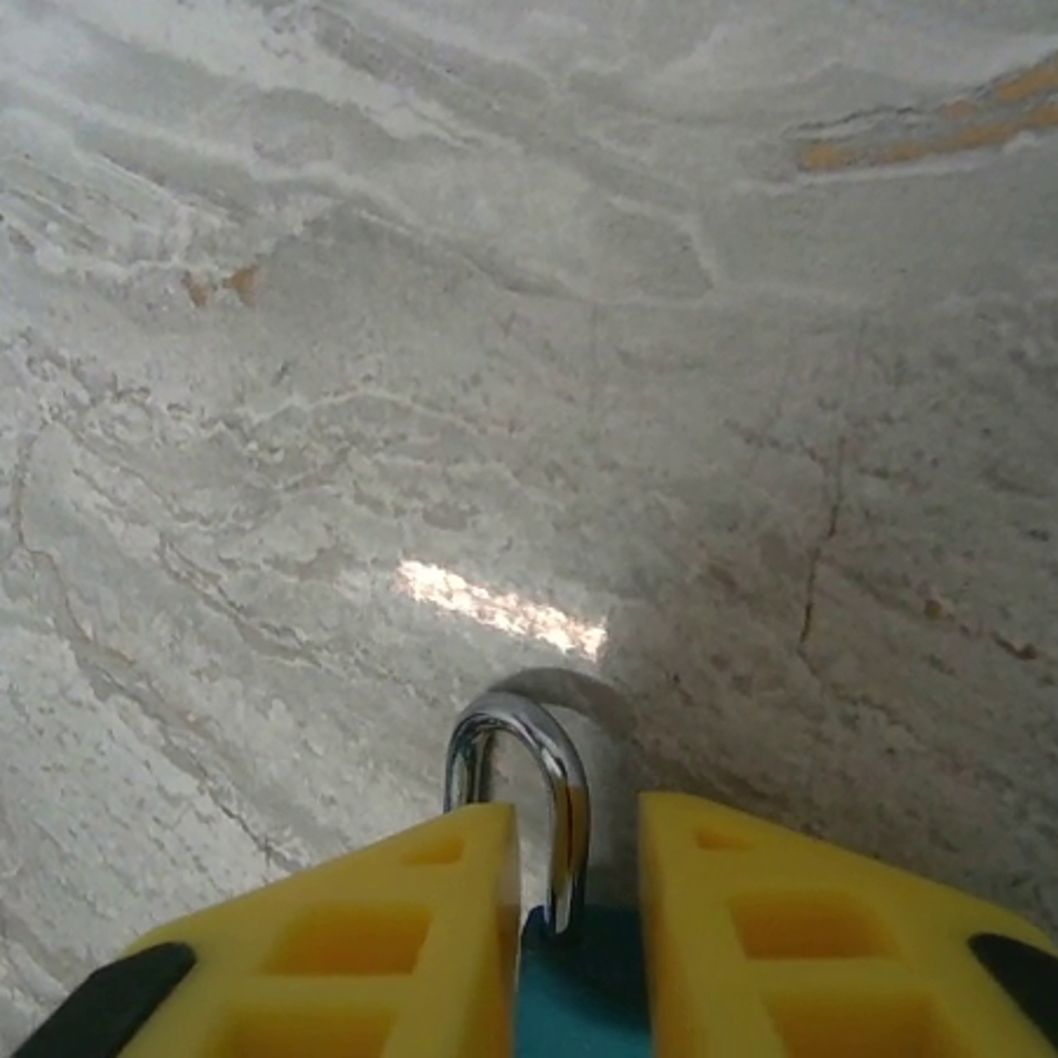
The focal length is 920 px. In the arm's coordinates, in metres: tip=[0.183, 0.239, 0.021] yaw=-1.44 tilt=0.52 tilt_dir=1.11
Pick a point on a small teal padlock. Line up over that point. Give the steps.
Small teal padlock: pixel (582, 981)
Going straight down, the gripper lands at: (603, 814)
Gap right in the picture ≈ 0.001 m
Gap up in the picture ≈ -0.016 m
Picture right, in the arm's axes = (cos(yaw), sin(yaw)) = (cos(-1.44), sin(-1.44)) = (0.130, -0.991)
Picture up, in the arm's axes = (-sin(yaw), cos(yaw)) = (0.991, 0.130)
Move = gap right × picture right + gap up × picture up = 0.001 × (0.130, -0.991) + (-0.016) × (0.991, 0.130) = (-0.016, -0.003) m
Target = tip + move = (0.183, 0.239) + (-0.016, -0.003) = (0.167, 0.236) m
Length of the move = √((-0.016)² + (-0.003)²) = 0.016 m
Already lined up (within 0.02 m)? 0.016 < 0.02, so yes
